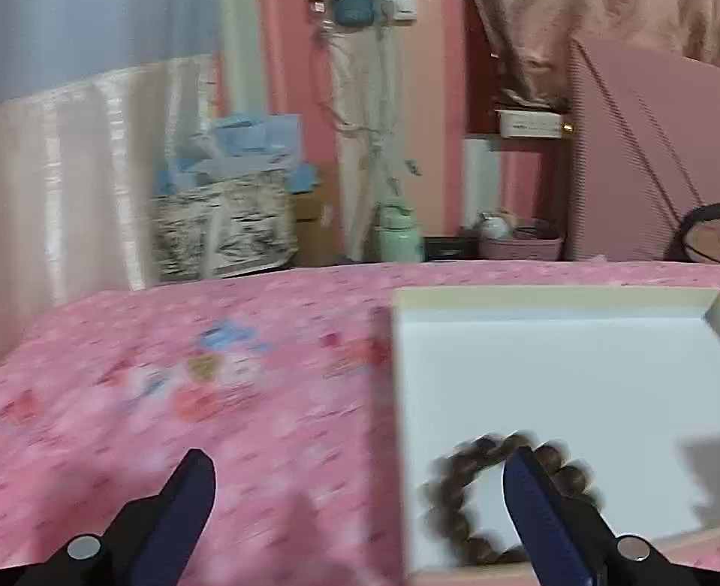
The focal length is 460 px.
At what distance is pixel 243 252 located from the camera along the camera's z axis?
671 mm

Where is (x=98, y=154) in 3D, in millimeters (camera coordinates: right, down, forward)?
(-296, -165, 455)

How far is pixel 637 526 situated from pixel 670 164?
1.002m

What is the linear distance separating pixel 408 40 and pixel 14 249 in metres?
0.851

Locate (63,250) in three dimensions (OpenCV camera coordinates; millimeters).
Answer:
(-347, -58, 465)

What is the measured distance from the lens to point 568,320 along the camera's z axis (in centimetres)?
36.9

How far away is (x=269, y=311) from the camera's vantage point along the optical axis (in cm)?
39.2

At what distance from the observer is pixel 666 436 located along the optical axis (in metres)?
0.253

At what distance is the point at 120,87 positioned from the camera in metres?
0.440

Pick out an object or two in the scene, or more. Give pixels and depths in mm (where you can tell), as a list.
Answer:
- white tray [582,376]: 310 mm
- brown wooden bead bracelet [451,496]

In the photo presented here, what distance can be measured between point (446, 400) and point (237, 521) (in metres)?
0.155

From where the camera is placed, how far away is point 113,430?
0.271 meters

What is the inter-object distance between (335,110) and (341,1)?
0.824 feet

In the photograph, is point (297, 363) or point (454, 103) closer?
point (297, 363)

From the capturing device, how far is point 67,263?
47.3 centimetres

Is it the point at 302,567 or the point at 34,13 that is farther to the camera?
the point at 34,13

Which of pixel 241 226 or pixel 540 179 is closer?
pixel 241 226

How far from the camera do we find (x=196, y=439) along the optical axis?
273 mm
